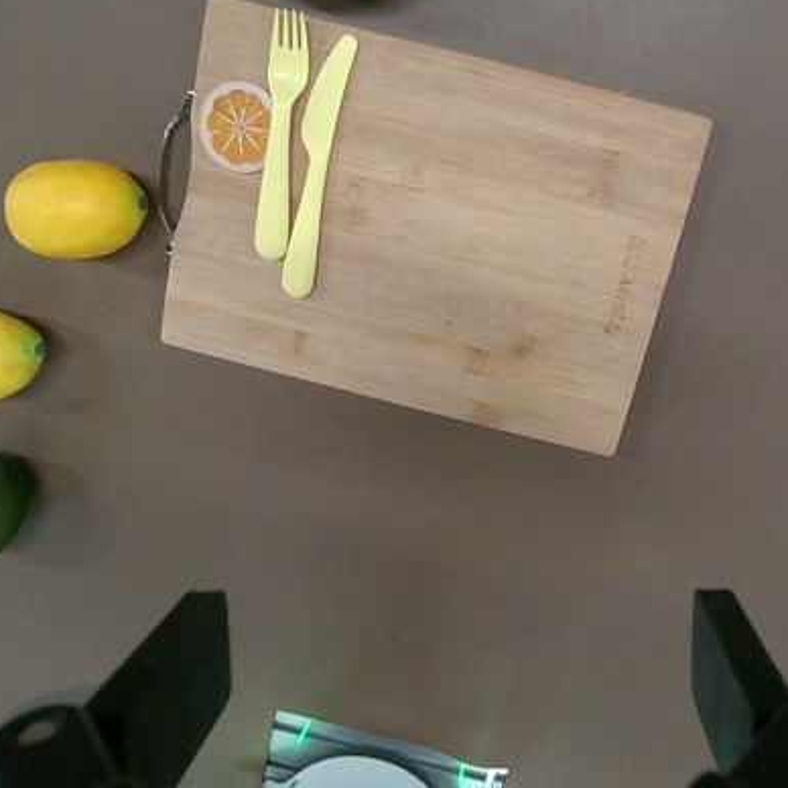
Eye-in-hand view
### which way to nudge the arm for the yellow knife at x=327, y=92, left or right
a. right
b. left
b

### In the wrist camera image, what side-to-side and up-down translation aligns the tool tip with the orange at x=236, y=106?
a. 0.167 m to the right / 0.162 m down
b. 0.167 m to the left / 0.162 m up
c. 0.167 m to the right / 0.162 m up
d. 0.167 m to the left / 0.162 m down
b

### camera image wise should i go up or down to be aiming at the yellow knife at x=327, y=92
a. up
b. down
a

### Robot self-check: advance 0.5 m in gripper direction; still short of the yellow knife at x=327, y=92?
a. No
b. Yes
a

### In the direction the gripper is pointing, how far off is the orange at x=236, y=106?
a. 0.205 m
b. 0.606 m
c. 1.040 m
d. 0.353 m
d

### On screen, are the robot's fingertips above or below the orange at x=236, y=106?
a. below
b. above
a

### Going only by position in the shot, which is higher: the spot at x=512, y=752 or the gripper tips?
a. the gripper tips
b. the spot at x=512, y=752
a

